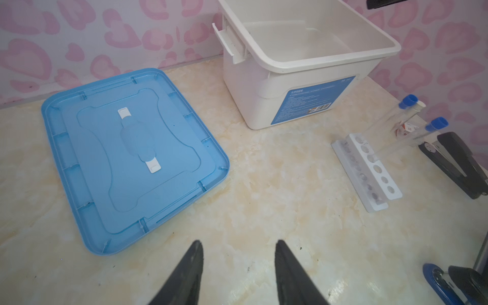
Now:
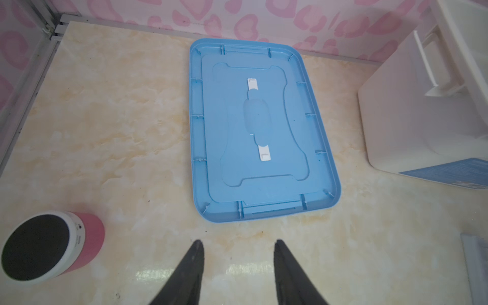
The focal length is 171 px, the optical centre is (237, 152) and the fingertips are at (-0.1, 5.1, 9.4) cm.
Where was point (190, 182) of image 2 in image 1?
[79, 232]
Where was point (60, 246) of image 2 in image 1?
out of view
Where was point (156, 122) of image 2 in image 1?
[23, 195]
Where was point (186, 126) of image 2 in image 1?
[63, 182]
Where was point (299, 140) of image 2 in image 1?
[184, 138]
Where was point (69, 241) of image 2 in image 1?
out of view
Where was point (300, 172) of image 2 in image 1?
[192, 164]
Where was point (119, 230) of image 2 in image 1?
out of view
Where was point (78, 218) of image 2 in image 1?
out of view
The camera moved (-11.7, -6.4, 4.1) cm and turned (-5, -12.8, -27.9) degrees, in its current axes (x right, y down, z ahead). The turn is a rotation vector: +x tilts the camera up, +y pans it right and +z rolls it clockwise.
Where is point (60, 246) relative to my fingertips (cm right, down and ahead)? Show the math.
Same point in image 1: out of view, so can't triangulate
Depth by eye ~ 16.7 cm
Right of the camera ~ -17.4 cm
Down from the camera ~ 8.6 cm
Offset = (right, down, depth) - fingertips = (-17.4, 8.6, 16.7) - (-0.1, 5.1, 9.4) = (-17.3, 3.5, 7.3) cm
Between the fingers? no
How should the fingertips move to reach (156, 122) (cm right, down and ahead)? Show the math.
Same point in image 1: (23, 195)
Lens distortion: small
Corrected for the turn = (23, 195) rotated by (5, 12.8, 27.9) degrees = (106, 97)
Shift in x = 106 - 156 = -50 px
Pixels from centre = 106 - 237 = -131 px
Depth = (focal length * move right - pixels from centre * move ahead) / shift = (171 * (-11.7) - (-131) * 4.1) / (-50) = (-2000.7 - (-537.1)) / (-50) = -1463.6 / (-50) = 29.3 cm
Right of the camera ~ -13.7 cm
Down from the camera ~ -4.7 cm
Offset = (right, down, depth) - fingertips = (-13.7, -4.7, 29.3) - (-0.1, 5.1, 9.4) = (-13.6, -9.8, 19.9) cm
Between the fingers? no
